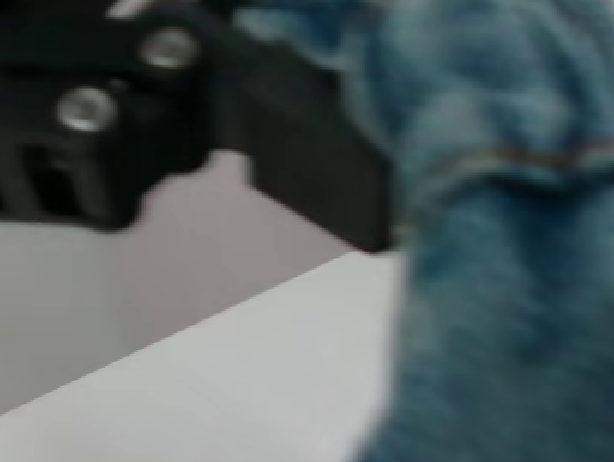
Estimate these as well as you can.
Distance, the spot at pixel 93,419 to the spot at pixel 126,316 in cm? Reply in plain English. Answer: The distance is about 69.7 cm.
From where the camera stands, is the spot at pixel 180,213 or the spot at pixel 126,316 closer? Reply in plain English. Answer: That would be the spot at pixel 180,213.
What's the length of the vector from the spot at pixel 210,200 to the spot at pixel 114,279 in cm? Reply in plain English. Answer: Just about 37.1 cm.
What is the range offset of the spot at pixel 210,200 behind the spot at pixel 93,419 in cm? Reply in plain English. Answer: by 33.7 cm
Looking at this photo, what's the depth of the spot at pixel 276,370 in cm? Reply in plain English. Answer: 58.6 cm, roughly.
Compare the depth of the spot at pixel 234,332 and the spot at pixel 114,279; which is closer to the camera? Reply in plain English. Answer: It's the spot at pixel 234,332.
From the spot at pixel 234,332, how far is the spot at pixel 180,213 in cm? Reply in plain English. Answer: Close to 35.7 cm.
